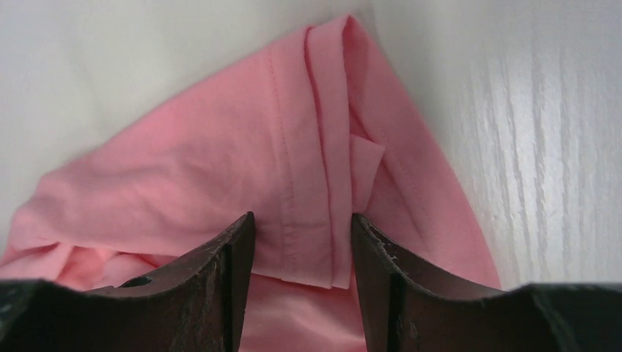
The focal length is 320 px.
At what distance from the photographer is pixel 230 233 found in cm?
11.3

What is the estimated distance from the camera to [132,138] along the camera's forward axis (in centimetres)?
17.0

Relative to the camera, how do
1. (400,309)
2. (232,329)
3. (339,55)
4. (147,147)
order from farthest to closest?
1. (147,147)
2. (339,55)
3. (232,329)
4. (400,309)

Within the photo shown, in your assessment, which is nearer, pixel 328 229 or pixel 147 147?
pixel 328 229

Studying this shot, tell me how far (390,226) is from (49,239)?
7.27 inches

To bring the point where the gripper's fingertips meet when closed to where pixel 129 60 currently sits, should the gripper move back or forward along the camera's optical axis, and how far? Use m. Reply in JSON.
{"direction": "forward", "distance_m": 0.023}

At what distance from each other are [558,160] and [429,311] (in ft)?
0.325

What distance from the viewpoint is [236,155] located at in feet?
0.485

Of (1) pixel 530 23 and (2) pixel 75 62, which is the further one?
(2) pixel 75 62

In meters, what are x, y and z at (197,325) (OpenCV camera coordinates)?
(-0.025, 0.033, 0.070)

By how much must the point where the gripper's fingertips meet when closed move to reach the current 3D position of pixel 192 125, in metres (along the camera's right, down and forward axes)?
(-0.054, -0.046, 0.006)

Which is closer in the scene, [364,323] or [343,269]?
[364,323]

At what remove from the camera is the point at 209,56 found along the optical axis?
0.506ft

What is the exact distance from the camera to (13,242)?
0.616 ft

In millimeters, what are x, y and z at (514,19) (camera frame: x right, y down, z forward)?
(71, -55, 109)

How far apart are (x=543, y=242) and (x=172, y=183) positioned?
0.546 feet

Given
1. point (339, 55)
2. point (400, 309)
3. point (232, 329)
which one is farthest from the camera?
point (339, 55)

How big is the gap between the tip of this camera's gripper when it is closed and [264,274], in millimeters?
31

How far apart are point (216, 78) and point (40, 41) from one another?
0.131 m

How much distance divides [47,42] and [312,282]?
21.0 centimetres

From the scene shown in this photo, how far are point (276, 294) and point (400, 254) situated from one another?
0.248ft

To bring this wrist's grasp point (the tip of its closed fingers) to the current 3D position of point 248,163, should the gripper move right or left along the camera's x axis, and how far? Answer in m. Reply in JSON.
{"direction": "left", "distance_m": 0.025}

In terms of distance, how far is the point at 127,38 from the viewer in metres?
0.168

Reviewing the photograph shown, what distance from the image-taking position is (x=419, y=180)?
5.22 inches

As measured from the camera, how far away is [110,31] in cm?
17.1

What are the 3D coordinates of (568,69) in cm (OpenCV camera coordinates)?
(8.9, -3.8, 10.8)

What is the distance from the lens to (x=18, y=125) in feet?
0.726
